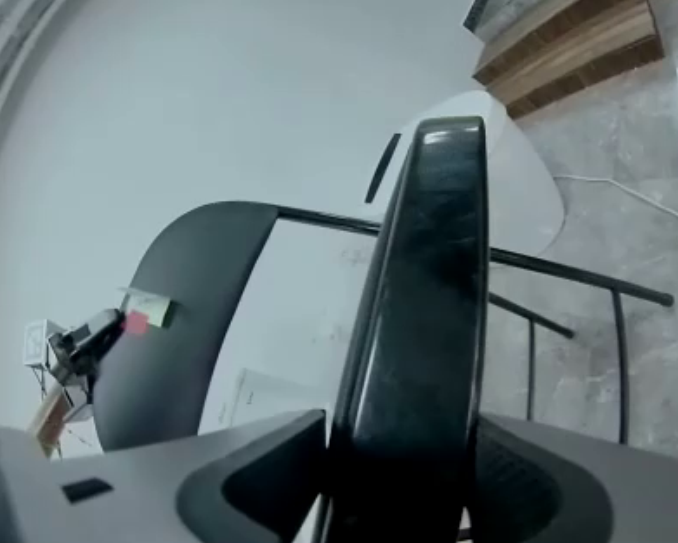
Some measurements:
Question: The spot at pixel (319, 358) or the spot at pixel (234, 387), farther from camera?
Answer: the spot at pixel (319, 358)

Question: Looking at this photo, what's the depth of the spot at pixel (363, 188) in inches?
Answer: 48.4 in

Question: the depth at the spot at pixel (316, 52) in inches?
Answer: 45.1 in

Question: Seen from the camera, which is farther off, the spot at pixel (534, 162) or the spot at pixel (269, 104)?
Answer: the spot at pixel (269, 104)

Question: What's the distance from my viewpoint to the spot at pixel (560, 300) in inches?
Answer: 22.4 in

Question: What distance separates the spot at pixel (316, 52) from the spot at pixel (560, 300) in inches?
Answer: 60.3 in

